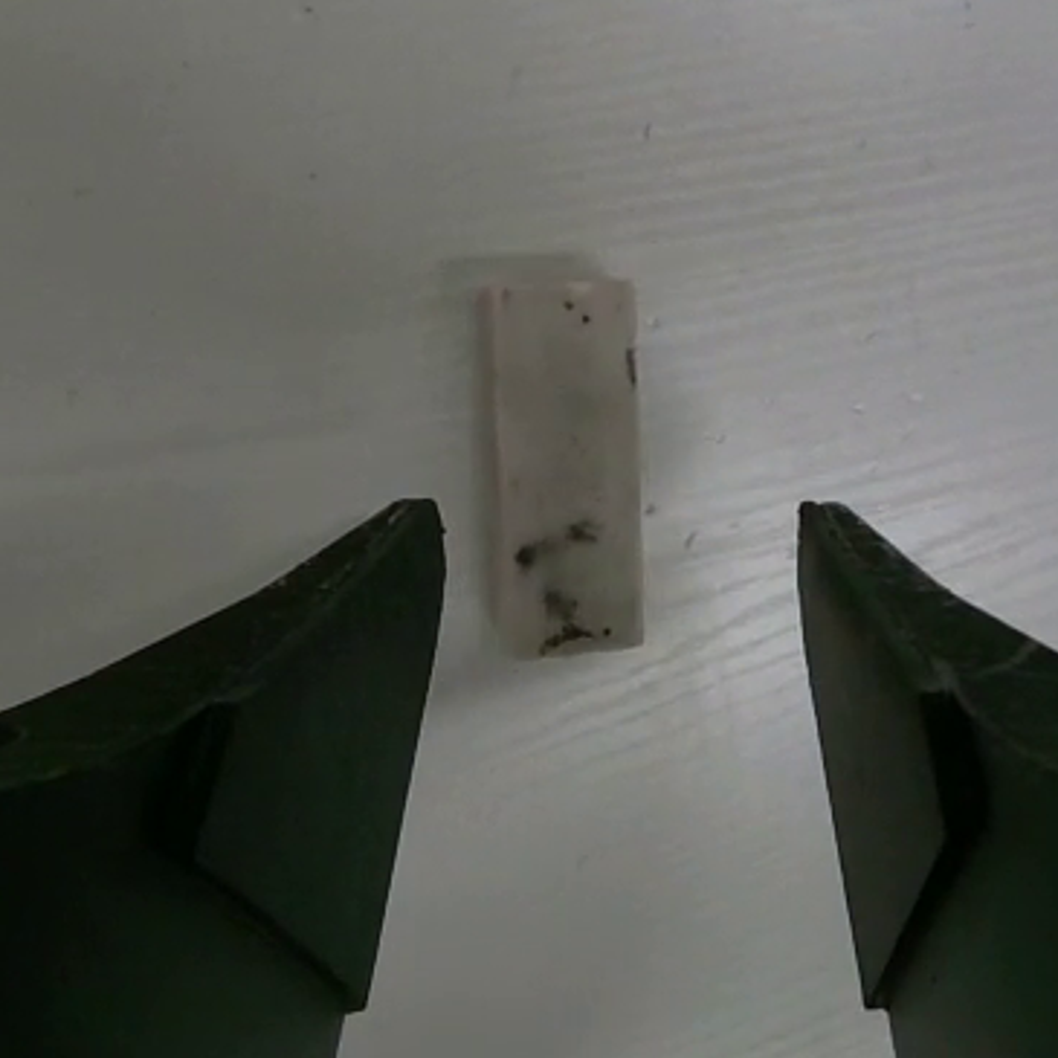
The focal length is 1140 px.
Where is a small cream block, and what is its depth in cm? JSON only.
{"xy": [566, 384], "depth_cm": 15.9}
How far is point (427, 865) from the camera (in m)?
0.17
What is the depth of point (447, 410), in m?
0.17
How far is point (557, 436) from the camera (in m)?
0.16
